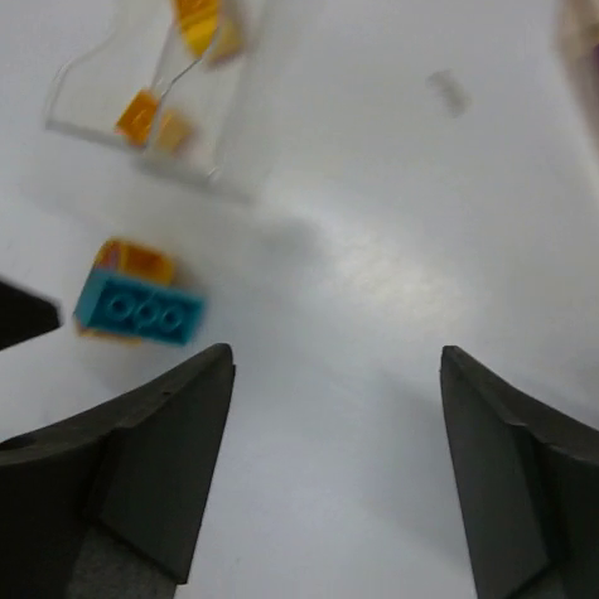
Q: What is the longest dimension of the teal-blue lego at [122, 305]?
A: 1.8 centimeters
B: 0.9 centimeters
C: 3.5 centimeters
D: 6.8 centimeters
A: D
Q: In this picture, how far from the camera is the teal-blue lego at [122, 305]?
A: 27.1 centimeters
B: 51.4 centimeters
A: A
